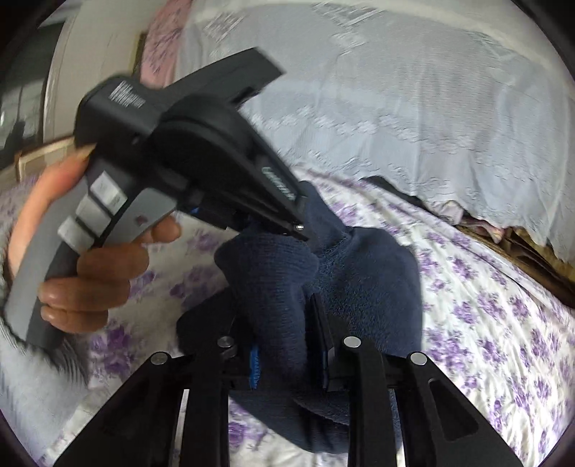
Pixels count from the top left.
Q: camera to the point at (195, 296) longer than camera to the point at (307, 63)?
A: no
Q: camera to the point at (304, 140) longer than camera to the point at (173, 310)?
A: yes
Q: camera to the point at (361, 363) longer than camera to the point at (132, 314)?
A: no
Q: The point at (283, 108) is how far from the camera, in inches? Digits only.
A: 22.1
